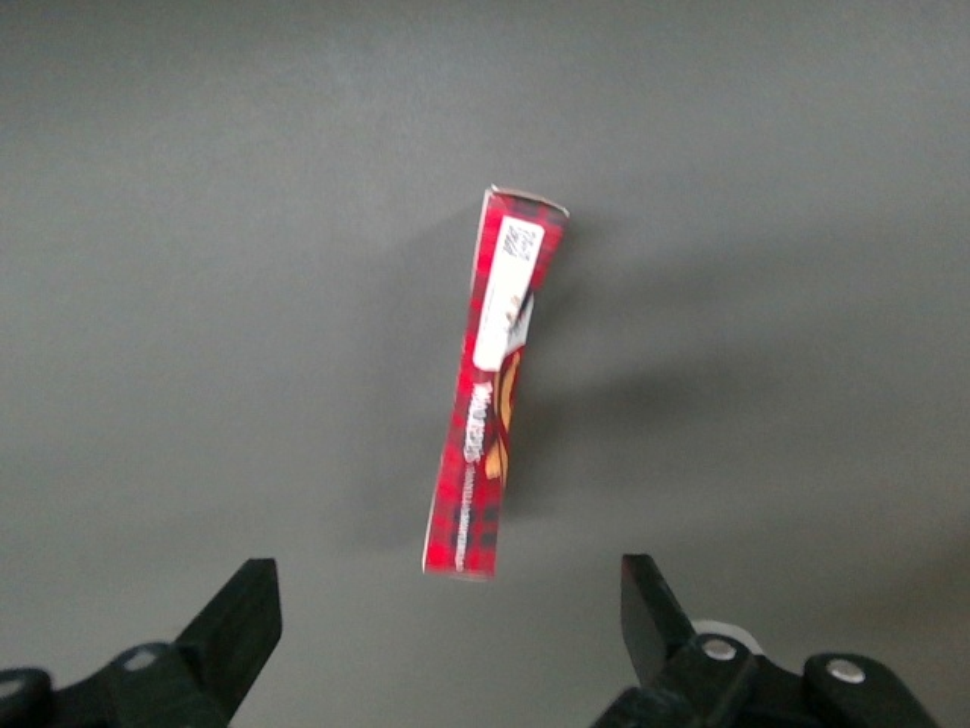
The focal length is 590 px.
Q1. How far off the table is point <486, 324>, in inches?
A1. 3.9

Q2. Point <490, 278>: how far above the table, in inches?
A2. 3.7

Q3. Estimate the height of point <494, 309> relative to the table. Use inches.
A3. 3.8

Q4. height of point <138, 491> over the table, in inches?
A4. 0.0

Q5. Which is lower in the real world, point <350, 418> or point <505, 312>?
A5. point <350, 418>

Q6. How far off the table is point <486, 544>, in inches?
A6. 3.7

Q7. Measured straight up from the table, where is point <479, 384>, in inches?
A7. 4.0

